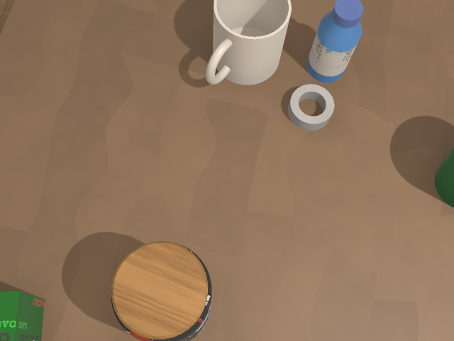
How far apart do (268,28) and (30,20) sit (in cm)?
29.5

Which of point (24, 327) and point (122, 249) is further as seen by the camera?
point (122, 249)

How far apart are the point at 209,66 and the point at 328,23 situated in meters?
0.13

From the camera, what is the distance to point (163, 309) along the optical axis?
413 millimetres

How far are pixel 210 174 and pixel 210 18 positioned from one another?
0.21 meters

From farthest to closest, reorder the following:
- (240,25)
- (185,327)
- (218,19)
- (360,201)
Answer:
1. (240,25)
2. (360,201)
3. (218,19)
4. (185,327)

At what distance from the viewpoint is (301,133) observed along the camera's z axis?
0.61 m

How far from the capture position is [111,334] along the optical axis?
528 millimetres

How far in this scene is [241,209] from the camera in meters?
0.58

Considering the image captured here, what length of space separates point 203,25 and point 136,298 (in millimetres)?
374

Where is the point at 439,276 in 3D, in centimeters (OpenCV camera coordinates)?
(22.8, 11.4, 55.9)

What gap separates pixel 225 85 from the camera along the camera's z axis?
628 millimetres

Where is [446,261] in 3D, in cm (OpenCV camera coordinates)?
(23.8, 9.8, 56.5)

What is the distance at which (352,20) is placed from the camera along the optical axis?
53.2 cm

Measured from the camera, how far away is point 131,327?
40.7 centimetres

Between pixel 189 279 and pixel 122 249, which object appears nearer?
pixel 189 279

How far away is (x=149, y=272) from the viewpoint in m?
0.42
